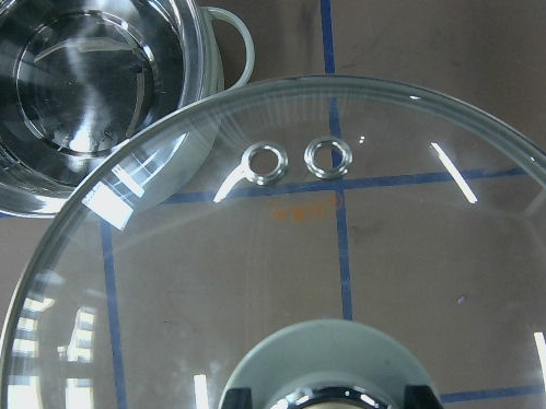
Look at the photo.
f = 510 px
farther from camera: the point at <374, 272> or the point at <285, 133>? The point at <374, 272>.
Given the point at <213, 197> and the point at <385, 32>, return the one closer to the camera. The point at <213, 197>.
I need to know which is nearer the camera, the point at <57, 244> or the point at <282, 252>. The point at <57, 244>.
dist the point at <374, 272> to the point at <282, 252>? 10.7cm.
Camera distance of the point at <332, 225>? 49.4cm.
